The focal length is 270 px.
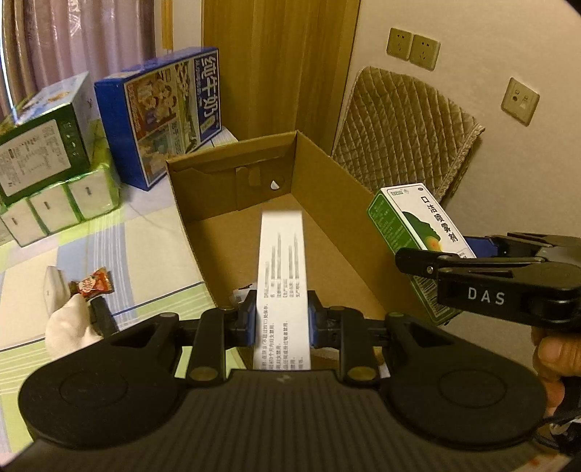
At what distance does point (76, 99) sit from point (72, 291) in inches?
11.81

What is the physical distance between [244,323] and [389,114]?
759 millimetres

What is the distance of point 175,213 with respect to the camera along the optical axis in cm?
45.1

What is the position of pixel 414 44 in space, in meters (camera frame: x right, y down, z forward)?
(0.365, -0.520, 0.562)

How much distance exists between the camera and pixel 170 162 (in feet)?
1.109

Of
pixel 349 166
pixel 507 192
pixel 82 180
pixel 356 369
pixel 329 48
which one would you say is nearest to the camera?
pixel 356 369

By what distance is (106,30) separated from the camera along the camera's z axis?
2.688 ft

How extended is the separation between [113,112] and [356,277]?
19.18 inches

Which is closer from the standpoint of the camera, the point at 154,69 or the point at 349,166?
the point at 154,69

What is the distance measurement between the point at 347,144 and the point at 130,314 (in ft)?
2.592

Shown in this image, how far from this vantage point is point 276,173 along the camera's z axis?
1.484ft

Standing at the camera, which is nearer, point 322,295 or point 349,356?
point 349,356

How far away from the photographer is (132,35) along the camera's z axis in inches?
35.80

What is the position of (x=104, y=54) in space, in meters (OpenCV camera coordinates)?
(-0.881, -0.864, 0.898)

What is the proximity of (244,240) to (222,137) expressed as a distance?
34.8 cm

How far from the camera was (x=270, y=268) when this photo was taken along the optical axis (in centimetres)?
14.3

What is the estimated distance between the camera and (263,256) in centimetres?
14.8

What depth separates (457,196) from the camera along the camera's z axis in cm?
65.7

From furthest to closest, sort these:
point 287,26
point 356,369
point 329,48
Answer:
point 329,48
point 287,26
point 356,369

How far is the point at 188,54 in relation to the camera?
438mm

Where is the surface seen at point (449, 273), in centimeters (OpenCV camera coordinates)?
(8.7, 2.3, 12.3)

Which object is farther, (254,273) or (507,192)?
(507,192)

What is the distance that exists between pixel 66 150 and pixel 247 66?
0.497 m
